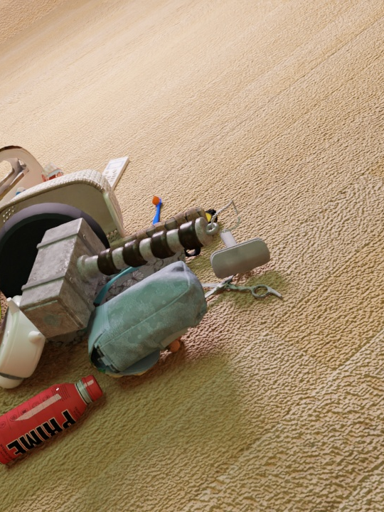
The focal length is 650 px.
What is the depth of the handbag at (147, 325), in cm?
94.8
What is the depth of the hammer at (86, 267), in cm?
92.8
